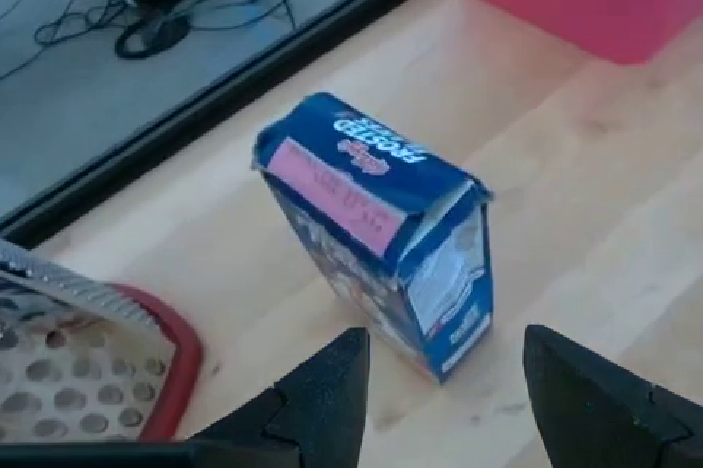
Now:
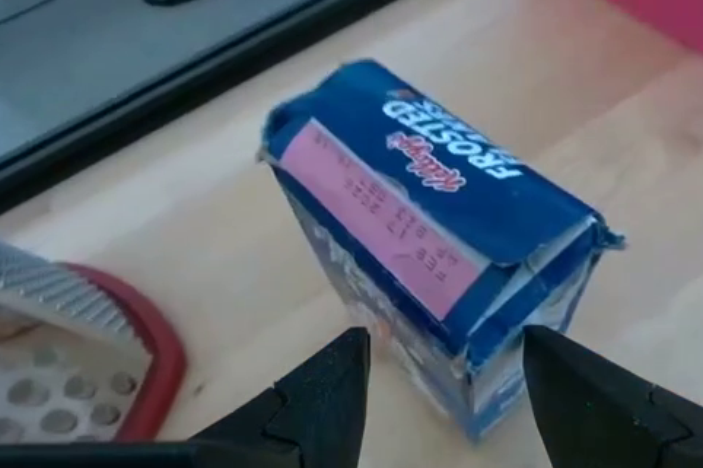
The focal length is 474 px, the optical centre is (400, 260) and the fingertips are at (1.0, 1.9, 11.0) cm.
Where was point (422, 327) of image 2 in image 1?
[372, 265]
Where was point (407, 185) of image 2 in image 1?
[353, 173]
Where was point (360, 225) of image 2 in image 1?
[326, 203]
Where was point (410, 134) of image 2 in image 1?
[353, 141]
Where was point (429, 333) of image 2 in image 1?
[377, 267]
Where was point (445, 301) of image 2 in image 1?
[383, 243]
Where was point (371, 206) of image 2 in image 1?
[331, 190]
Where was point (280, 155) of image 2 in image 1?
[267, 164]
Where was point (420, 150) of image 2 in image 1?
[360, 150]
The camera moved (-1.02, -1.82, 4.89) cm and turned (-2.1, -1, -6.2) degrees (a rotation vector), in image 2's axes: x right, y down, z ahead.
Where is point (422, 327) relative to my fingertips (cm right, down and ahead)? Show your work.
In image 1: (372, 265)
Lens distortion: small
Corrected for the turn = (372, 265) rotated by (2.1, 1, 6.2) degrees = (381, 245)
Shift in y = 245 − 327 = -82 px
Pixels from centre = 245 − 260 = -15 px
Depth = (focal length × move down − pixels from centre × move ahead) ÷ shift = (474 × (-1.82) − (-15) × 4.89) ÷ (-82) = (-862.68 − (-73.35)) ÷ (-82) = -789.33 ÷ (-82) = 9.6 cm
Right of the camera = (x − centre x) × depth ÷ focal length = (422 − 400) × 9.6 ÷ 474 = 0.4 cm
Down from the camera = (y − centre y) × depth ÷ focal length = (327 − 260) × 9.6 ÷ 474 = 1.4 cm
From the fingertips = (right, down, depth) − fingertips = (0.4, 1.4, 9.6) − (1.0, 1.9, 11.0) = (-0.6, -0.5, -1.4) cm
Would closing now pinch that exact spot? yes
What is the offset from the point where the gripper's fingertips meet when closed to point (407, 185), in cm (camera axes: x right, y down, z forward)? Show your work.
In image 1: (353, 173)
Lens distortion: small
Corrected for the turn = (353, 173) rotated by (2.1, 1, 6.2) degrees = (372, 151)
Shift in x = 372 − 407 = -35 px
Pixels from centre = 372 − 400 = -28 px
Depth = (focal length × move right − pixels from centre × move ahead) ÷ shift = (474 × (-1.02) − (-28) × 4.89) ÷ (-35) = (-483.48 − (-136.92)) ÷ (-35) = -346.56 ÷ (-35) = 9.9 cm
Right of the camera = (x − centre x) × depth ÷ focal length = (407 − 400) × 9.9 ÷ 474 = 0.1 cm
Down from the camera = (y − centre y) × depth ÷ focal length = (185 − 260) × 9.9 ÷ 474 = -1.6 cm
From the fingertips = (right, down, depth) − fingertips = (0.1, -1.6, 9.9) − (1.0, 1.9, 11.0) = (-0.9, -3.5, -1.1) cm
Would closing now pinch that exact spot? no
